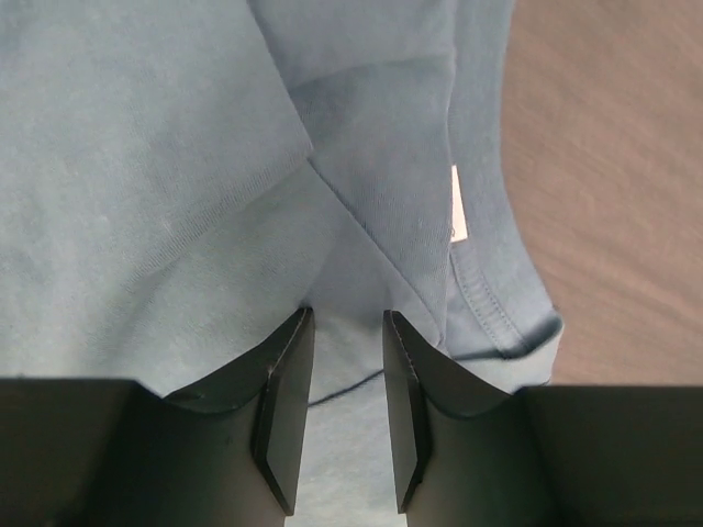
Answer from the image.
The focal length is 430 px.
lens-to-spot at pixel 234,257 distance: 135 mm
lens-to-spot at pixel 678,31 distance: 142 mm
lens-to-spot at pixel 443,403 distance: 66 mm
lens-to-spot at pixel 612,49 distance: 139 mm
